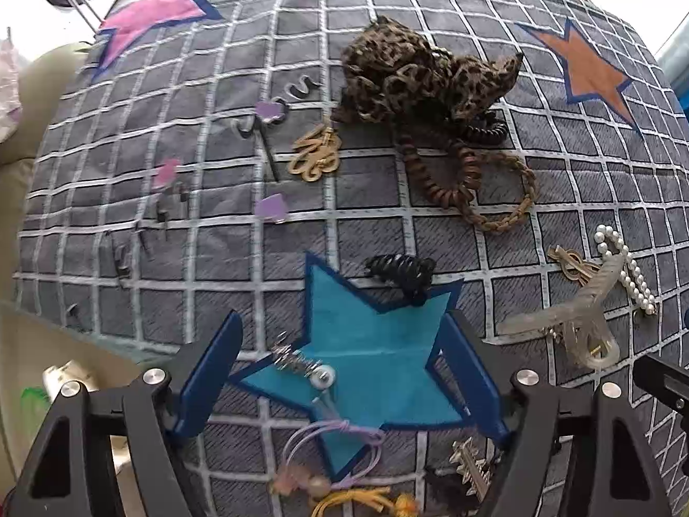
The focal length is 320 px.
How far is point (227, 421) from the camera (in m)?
0.150
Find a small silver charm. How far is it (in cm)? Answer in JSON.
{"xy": [305, 368], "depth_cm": 15.8}
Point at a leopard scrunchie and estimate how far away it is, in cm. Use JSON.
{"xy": [417, 79], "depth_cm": 16.1}
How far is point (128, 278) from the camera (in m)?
0.173
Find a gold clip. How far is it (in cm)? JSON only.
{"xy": [315, 152], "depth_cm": 19.2}
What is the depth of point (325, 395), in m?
0.155
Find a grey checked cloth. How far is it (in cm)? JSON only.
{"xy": [370, 216], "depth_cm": 18.0}
